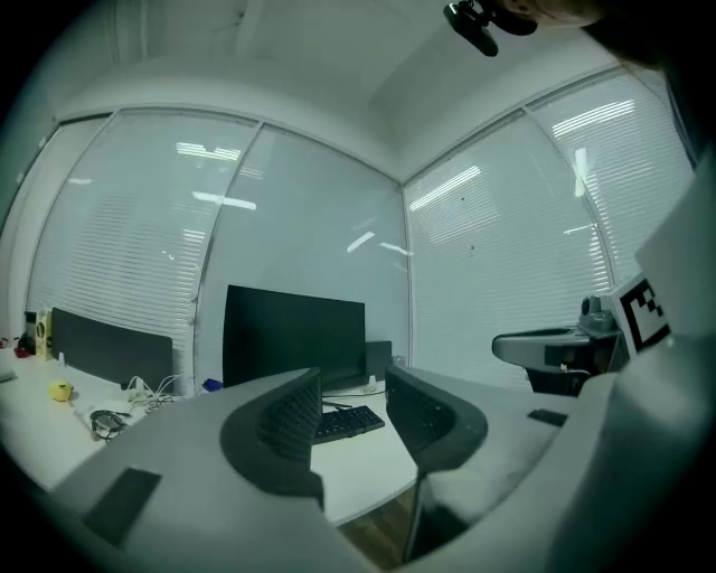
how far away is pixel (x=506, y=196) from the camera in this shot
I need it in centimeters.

Its depth is about 69.6 centimeters.

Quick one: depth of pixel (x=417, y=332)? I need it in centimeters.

It's 110.4 centimeters away.

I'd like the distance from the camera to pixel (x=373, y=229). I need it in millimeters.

1115 millimeters, roughly.

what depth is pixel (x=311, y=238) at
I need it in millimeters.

866 millimeters.

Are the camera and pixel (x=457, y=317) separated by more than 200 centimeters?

no

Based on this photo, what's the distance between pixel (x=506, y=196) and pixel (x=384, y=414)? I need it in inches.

roughly 48.9 inches

